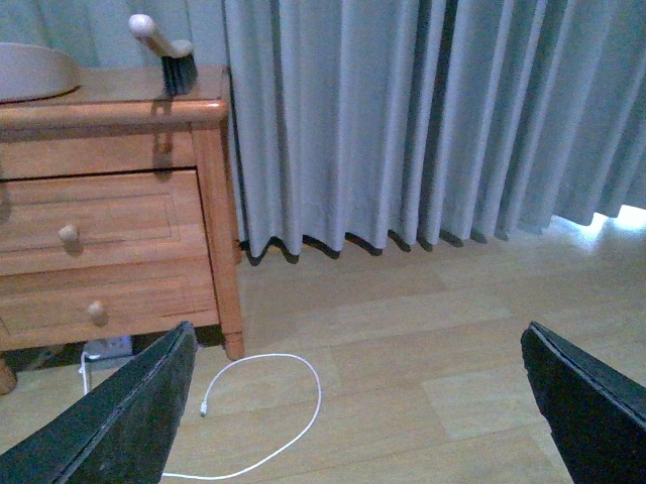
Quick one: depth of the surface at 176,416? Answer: about 91 mm
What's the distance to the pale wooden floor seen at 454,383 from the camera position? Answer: about 802 mm
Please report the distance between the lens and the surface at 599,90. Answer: about 1015 mm
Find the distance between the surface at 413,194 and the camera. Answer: about 1046 mm
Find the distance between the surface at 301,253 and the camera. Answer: about 1196 mm
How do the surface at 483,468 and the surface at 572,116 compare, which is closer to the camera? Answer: the surface at 483,468
